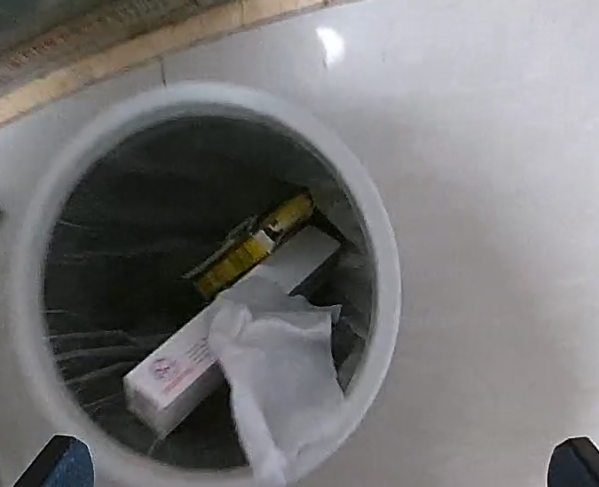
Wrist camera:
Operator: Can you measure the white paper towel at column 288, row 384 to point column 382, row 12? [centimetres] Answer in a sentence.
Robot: The Euclidean distance from the white paper towel at column 288, row 384 to point column 382, row 12 measures 45.2 cm.
